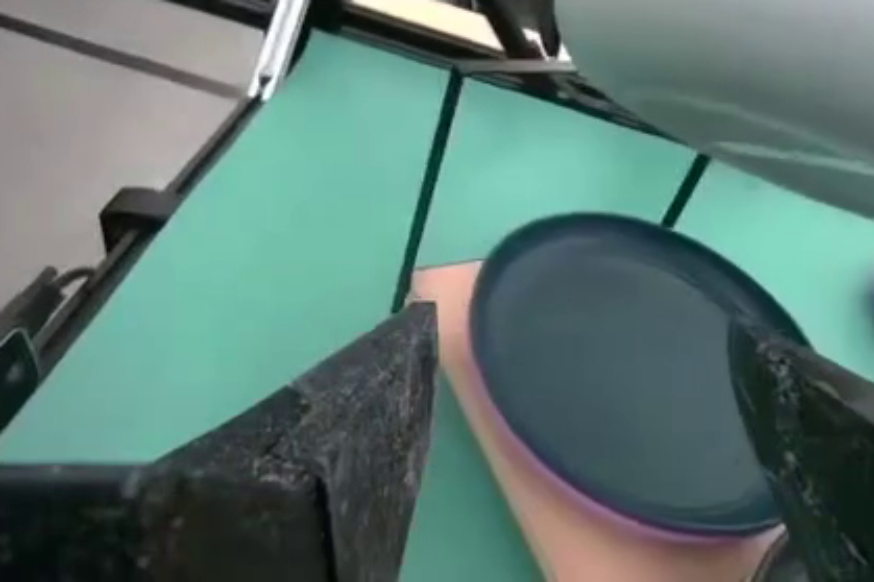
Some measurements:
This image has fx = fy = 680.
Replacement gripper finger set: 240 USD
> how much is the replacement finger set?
The replacement gripper finger set costs 240 USD.
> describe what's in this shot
A wrist camera view of two dark gripper fingers around a dark round plate, which sits on a pinkish-tan board on a green paneled work surface.
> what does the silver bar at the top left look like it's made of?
metal
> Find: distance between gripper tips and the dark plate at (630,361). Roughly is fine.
Estimated at 251 millimeters.
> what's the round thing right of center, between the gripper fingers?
a dark plate
